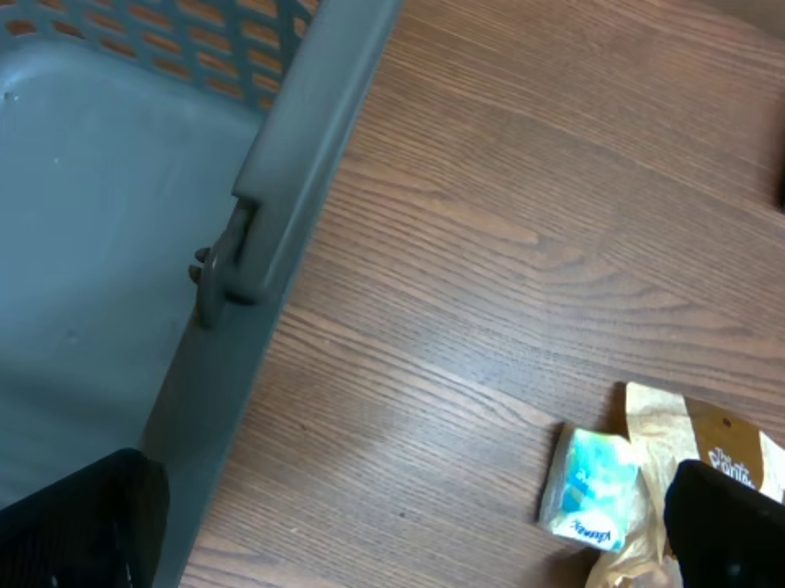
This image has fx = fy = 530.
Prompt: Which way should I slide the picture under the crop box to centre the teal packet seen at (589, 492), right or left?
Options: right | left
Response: left

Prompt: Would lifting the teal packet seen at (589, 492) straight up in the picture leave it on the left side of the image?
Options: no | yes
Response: no

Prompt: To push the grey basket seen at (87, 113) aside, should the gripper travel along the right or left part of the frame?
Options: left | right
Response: left

